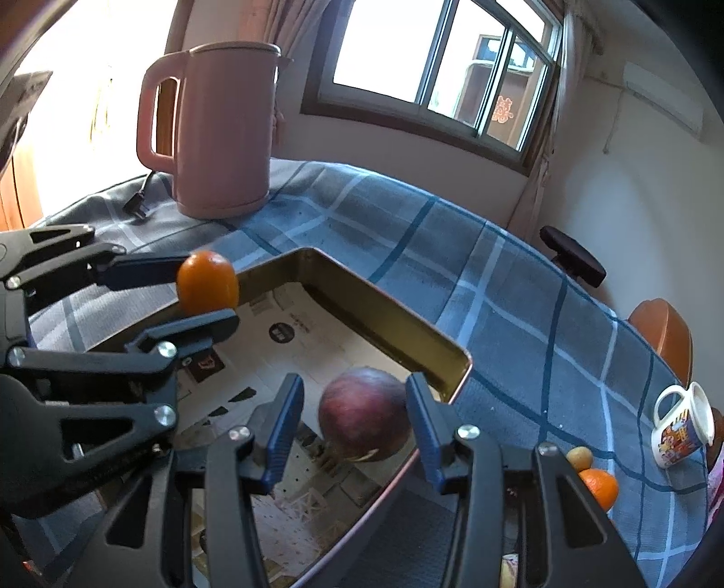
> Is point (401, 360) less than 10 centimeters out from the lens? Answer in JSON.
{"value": false}
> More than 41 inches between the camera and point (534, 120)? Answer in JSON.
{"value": true}
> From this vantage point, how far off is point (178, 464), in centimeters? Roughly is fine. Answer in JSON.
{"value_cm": 6}
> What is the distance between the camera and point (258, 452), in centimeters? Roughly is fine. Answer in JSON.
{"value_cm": 7}
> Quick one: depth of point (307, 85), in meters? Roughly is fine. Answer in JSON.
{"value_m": 0.78}
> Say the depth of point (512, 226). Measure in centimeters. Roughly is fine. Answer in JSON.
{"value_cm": 202}
